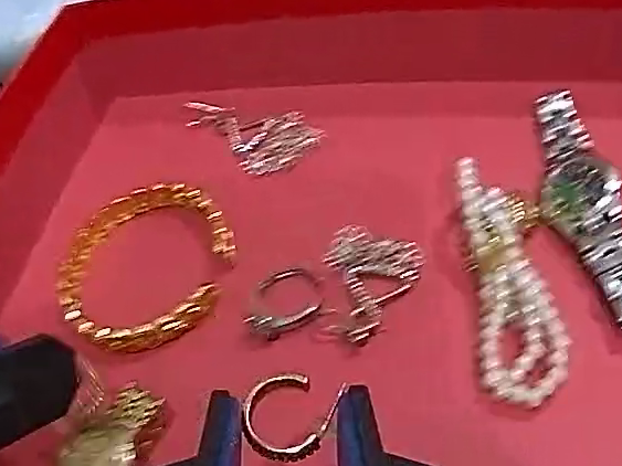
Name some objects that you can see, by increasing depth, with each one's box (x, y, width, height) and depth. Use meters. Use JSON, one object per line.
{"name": "pearl bracelet", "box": [456, 158, 113, 251], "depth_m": 0.165}
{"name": "gold bracelet", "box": [56, 183, 179, 170], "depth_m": 0.193}

